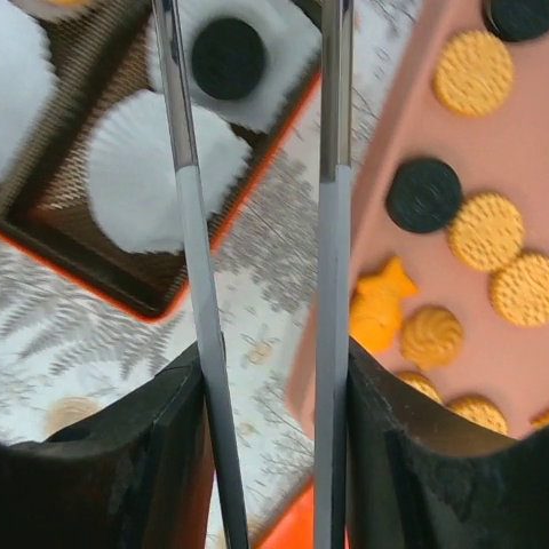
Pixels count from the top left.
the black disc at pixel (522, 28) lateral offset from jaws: Right 14 centimeters.
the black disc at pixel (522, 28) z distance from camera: 28 centimeters.
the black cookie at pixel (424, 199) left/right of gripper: Right.
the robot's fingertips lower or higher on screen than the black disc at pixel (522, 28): Lower.
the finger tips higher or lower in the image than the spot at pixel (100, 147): Lower.
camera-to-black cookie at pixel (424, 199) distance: 30 centimeters.
